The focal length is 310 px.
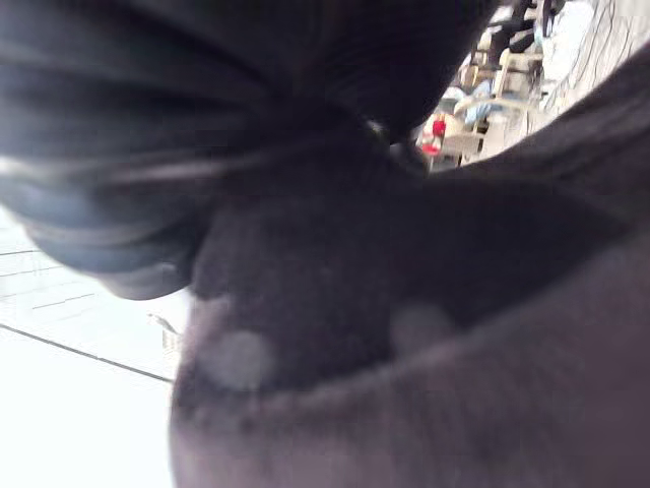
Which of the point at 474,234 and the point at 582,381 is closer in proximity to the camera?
the point at 582,381

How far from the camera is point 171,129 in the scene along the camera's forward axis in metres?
0.063

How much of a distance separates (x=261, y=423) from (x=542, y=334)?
6.7 centimetres

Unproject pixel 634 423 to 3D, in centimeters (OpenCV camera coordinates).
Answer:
(7.0, 3.7, 6.6)

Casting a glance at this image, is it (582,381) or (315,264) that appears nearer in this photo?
(582,381)

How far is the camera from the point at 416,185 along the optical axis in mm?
68

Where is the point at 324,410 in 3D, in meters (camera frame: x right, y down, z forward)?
(0.002, 0.040, 0.080)

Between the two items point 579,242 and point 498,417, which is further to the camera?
point 498,417

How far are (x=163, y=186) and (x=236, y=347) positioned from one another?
0.036 metres

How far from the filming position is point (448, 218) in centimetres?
6.6

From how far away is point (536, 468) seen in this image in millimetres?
85

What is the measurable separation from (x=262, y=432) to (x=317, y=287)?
0.141 ft

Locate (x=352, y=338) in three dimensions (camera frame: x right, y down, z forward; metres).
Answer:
(0.007, 0.016, 0.061)

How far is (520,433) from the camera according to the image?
0.096 meters

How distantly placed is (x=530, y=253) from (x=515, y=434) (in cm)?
6.9

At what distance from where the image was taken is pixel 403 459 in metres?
0.082

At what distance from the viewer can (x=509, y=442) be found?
0.097 metres

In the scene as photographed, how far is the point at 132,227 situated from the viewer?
0.183 ft

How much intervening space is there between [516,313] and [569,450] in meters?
0.072

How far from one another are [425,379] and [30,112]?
0.247 ft

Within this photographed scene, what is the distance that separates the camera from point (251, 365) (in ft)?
0.208
